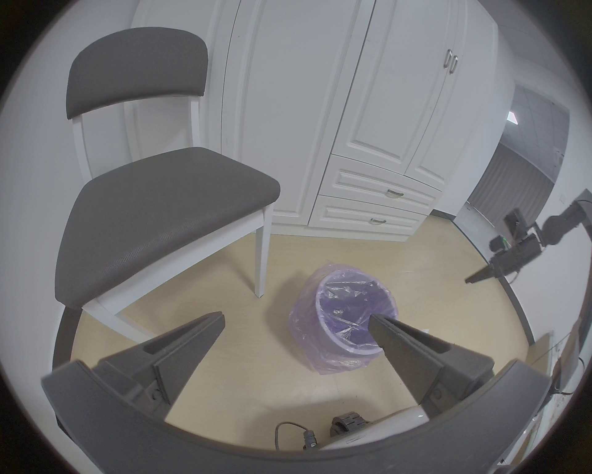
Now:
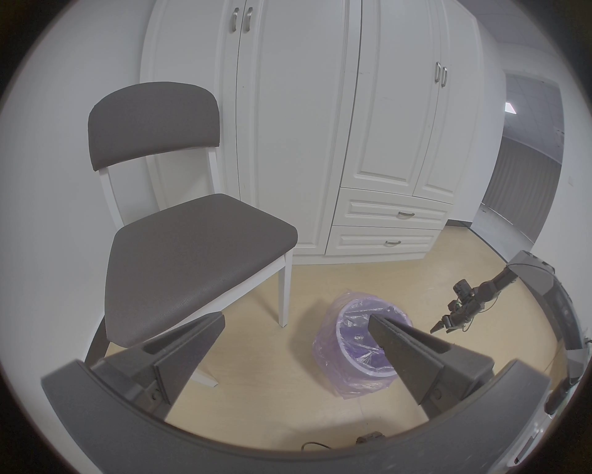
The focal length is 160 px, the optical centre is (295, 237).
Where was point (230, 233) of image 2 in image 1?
[203, 181]
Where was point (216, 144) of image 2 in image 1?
[201, 94]
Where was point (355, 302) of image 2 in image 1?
[337, 273]
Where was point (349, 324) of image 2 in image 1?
[329, 295]
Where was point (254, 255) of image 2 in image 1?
[228, 203]
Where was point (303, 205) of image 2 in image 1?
[289, 169]
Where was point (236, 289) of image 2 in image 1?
[204, 244]
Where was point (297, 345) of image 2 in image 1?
[273, 316]
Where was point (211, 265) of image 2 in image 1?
[176, 211]
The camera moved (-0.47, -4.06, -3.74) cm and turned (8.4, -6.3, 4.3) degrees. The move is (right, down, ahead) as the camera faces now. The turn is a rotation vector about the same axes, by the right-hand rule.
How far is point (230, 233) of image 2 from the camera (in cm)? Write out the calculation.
Same point in image 1: (203, 181)
Lens distortion: too large to triangulate
Depth ~ 31.7 cm
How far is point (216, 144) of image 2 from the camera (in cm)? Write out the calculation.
Same point in image 1: (201, 94)
Lens distortion: too large to triangulate
Depth ~ 44.7 cm
